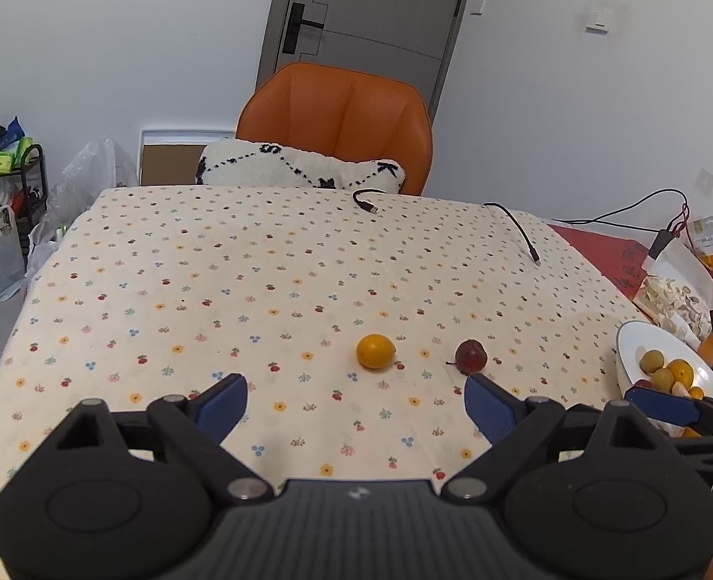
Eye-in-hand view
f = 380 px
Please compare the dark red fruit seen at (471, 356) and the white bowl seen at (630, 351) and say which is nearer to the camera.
The dark red fruit.
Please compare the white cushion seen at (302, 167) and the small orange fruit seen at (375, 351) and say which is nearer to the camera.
The small orange fruit.
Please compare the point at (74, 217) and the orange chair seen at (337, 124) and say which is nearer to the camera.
The orange chair seen at (337, 124).
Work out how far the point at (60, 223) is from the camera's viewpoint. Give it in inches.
About 45.0 inches.
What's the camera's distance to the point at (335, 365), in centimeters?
Somewhere near 25.0 centimeters.
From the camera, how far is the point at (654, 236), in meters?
The camera is 0.768 meters from the point at (654, 236).
